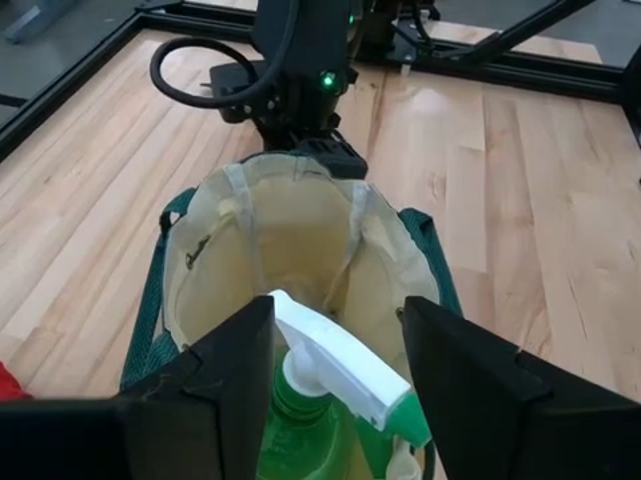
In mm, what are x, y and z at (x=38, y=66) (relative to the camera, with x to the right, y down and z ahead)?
(-1451, -895, 2149)

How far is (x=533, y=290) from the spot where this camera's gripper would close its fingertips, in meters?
0.35

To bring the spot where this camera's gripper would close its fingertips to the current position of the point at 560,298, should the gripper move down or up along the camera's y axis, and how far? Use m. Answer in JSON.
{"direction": "down", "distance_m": 0.033}

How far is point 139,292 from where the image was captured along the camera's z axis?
363 mm

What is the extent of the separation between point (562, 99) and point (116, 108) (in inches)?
24.00

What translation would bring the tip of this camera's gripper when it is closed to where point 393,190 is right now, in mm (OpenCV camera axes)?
(73, -74, 366)

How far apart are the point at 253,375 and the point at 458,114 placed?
571 millimetres

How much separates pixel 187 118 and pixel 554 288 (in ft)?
1.46

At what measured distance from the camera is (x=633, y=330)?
1.265ft

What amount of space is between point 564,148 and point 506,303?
273 mm

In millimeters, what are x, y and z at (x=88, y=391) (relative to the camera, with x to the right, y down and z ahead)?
(-169, 111, 306)

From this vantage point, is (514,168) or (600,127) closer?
(514,168)

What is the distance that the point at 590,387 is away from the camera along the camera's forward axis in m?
0.06

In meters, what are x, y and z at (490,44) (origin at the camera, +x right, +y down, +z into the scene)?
(0.238, -0.274, 0.615)

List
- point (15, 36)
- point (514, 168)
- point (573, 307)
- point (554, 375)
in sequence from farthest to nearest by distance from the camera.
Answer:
point (15, 36) → point (514, 168) → point (573, 307) → point (554, 375)

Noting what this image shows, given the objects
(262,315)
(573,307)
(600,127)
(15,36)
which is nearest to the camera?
(262,315)

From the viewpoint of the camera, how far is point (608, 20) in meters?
2.38

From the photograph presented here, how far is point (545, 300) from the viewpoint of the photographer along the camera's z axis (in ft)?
1.30

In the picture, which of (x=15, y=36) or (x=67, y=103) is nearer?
(x=67, y=103)

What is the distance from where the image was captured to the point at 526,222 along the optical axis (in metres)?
0.46

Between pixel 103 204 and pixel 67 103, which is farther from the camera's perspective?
pixel 67 103

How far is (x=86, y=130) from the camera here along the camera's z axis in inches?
19.65

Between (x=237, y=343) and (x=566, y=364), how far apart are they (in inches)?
14.23

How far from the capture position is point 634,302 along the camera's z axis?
1.330 ft

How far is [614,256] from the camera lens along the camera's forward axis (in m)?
0.44

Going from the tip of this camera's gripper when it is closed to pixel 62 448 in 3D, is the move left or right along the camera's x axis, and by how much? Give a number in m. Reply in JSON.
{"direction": "left", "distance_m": 0.027}

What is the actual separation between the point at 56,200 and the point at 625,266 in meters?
0.57
